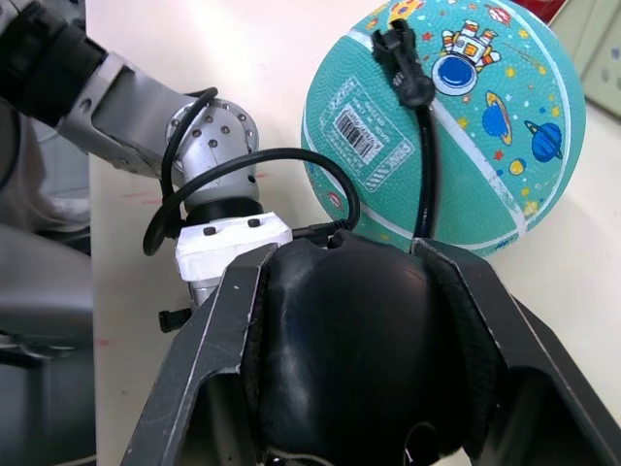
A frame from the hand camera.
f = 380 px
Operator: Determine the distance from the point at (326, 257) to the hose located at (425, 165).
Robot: 98 millimeters
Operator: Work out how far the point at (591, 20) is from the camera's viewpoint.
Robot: 408 millimeters
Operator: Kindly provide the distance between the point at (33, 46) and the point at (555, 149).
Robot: 282 millimeters
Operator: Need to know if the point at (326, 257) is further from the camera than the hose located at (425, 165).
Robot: nope
